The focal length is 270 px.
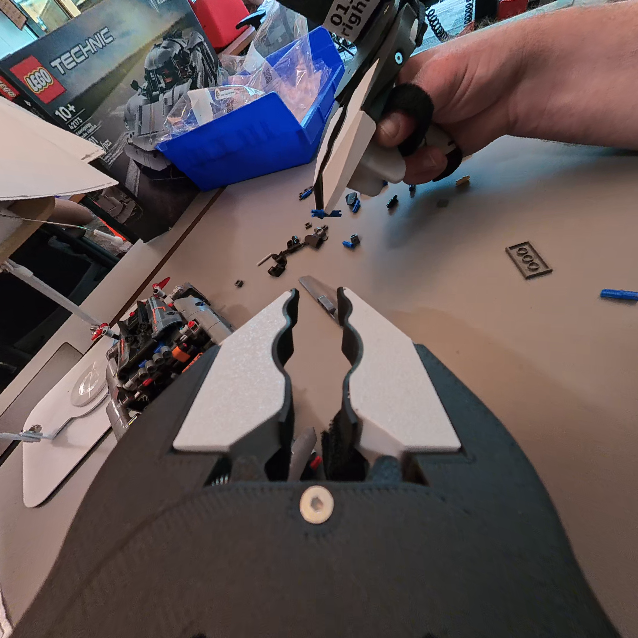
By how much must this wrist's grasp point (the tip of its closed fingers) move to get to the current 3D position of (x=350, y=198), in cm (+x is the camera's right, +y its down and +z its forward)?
(3.7, -12.8, 16.7)

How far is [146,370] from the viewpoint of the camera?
0.22 metres

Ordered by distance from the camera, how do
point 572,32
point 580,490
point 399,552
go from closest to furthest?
point 399,552 < point 580,490 < point 572,32

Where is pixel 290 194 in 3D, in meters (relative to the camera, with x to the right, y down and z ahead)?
(-0.042, -0.185, 0.397)

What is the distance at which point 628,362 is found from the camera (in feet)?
0.47

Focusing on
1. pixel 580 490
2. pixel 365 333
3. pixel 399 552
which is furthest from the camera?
pixel 580 490

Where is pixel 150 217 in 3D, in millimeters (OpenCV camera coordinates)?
(-312, -188, 497)

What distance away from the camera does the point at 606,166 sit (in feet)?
0.69

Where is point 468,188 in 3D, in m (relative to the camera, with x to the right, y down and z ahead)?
(0.144, -0.126, 0.258)

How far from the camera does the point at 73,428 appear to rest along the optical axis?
0.31m

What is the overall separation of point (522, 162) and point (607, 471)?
25.2cm

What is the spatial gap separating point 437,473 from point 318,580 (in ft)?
0.10

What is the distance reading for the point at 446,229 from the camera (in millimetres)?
243

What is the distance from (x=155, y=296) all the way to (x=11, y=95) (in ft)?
1.12

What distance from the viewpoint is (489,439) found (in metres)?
0.06

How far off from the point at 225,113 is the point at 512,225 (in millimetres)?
412

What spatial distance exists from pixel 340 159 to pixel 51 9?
7994 mm

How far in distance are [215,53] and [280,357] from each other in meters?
0.78

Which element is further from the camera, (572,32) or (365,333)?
(572,32)

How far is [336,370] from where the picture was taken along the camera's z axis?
21.4 centimetres

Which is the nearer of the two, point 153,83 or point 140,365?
point 140,365

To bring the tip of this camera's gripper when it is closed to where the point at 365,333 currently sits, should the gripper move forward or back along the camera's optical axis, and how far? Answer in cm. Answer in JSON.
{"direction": "back", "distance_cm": 5.2}

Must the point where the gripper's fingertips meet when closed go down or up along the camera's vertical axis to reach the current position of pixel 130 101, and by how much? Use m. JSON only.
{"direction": "up", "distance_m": 0.346}

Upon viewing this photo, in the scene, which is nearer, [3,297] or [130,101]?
[130,101]

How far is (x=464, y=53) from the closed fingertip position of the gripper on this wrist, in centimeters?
19.7

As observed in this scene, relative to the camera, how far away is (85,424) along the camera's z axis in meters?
0.30

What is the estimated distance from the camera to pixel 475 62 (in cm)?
18.5
